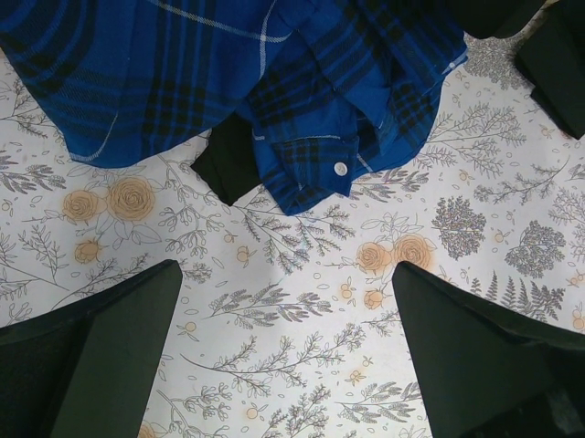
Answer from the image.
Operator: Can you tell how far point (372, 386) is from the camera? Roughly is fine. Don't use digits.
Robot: thirty-two centimetres
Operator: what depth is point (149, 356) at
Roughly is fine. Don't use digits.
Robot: twelve centimetres
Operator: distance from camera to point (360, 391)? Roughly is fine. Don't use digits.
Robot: thirty-two centimetres
